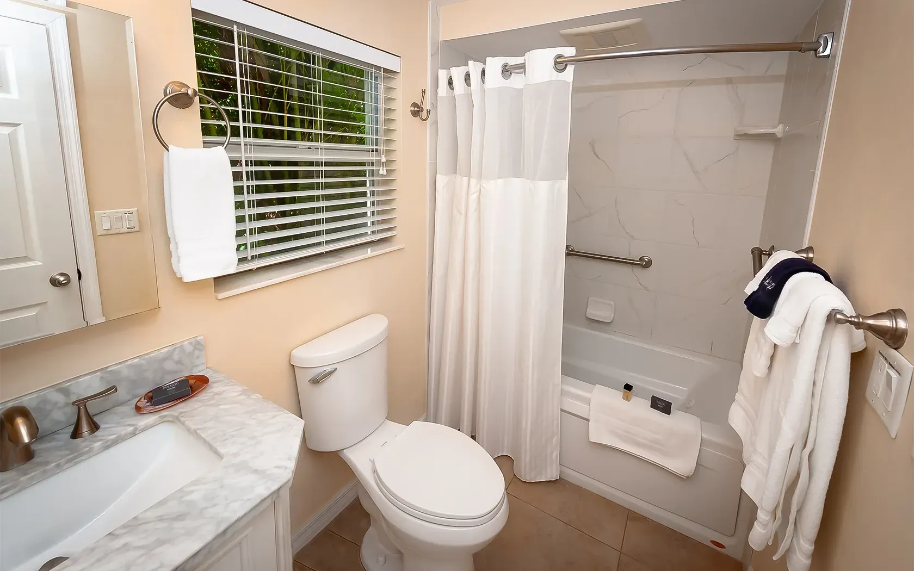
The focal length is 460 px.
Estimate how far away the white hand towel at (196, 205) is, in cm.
118.3
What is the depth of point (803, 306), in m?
1.036
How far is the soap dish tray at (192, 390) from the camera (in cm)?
116.1
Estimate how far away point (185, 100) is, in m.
1.117
